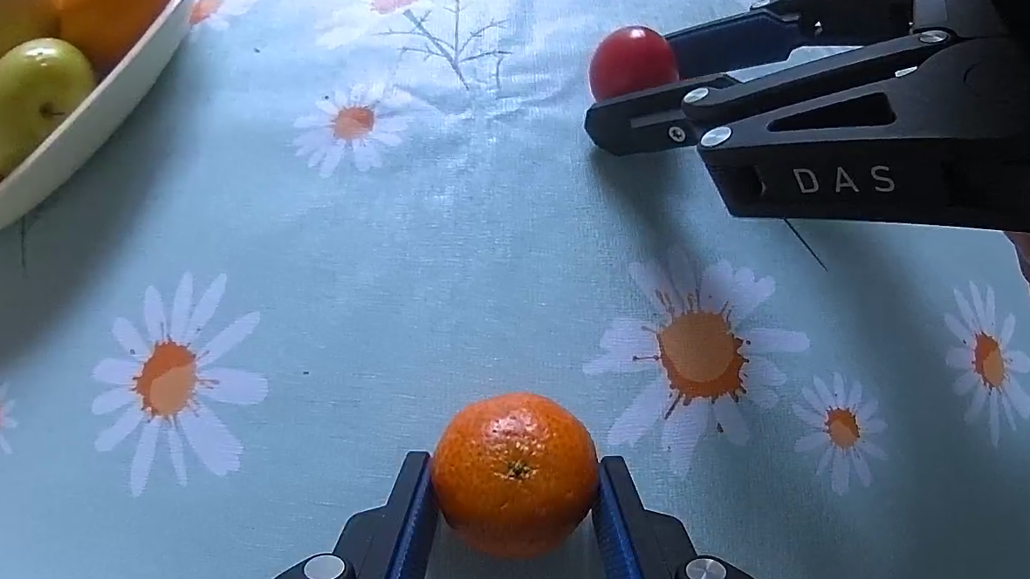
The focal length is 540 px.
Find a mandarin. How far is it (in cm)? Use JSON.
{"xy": [512, 461], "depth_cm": 10.1}
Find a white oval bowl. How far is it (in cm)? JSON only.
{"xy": [129, 79], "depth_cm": 13.6}
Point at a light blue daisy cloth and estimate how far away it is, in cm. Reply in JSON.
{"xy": [357, 217], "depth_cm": 15.2}
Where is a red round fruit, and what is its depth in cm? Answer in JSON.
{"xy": [634, 60], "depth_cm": 14.7}
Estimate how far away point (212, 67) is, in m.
0.173
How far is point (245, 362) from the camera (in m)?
0.135
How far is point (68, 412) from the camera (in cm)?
12.5
